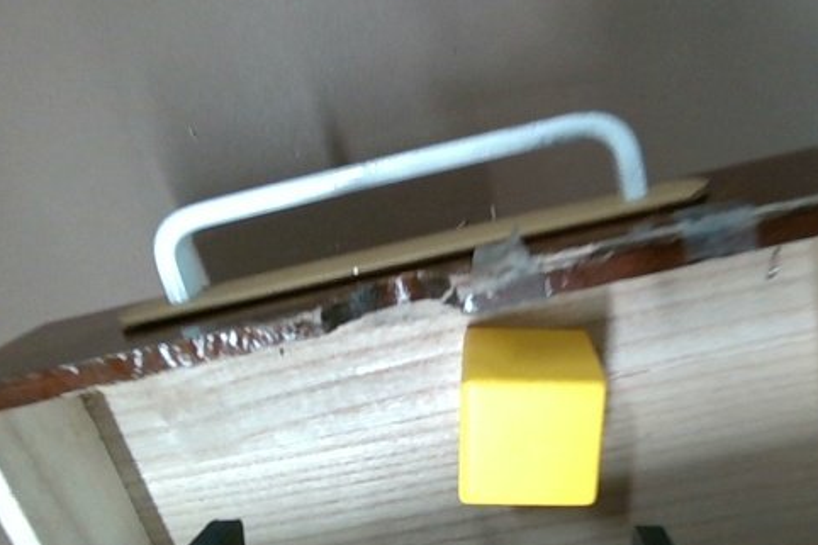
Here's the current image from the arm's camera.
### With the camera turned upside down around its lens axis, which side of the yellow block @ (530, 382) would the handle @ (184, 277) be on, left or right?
Right.

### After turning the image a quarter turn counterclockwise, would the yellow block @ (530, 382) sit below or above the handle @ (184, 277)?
Above.

